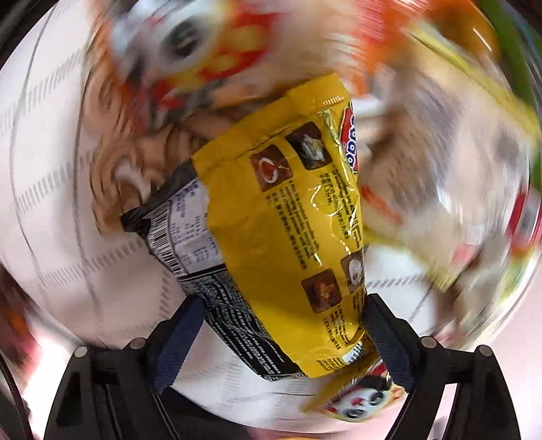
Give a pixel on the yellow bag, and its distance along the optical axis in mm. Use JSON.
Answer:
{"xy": [291, 223], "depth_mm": 72}

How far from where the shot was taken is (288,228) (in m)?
0.07

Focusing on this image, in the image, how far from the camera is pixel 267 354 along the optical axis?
0.321 ft

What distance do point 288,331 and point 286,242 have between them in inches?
1.61

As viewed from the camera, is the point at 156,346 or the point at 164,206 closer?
the point at 156,346

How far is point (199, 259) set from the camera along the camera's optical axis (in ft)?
0.28

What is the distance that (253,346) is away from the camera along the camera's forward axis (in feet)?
0.32

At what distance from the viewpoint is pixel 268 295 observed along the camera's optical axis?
3.25 inches

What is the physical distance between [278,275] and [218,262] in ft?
0.08

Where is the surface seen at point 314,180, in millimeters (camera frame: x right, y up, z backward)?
(14, 13, -69)

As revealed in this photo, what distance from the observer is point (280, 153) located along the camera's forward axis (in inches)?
2.75

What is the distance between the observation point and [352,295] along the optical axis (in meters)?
0.08

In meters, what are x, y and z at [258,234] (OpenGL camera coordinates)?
(-0.004, -0.005, -0.076)

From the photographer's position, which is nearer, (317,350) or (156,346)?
(156,346)

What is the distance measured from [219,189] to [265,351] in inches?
3.13

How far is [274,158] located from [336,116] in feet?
0.09

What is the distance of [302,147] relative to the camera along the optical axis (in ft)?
0.23
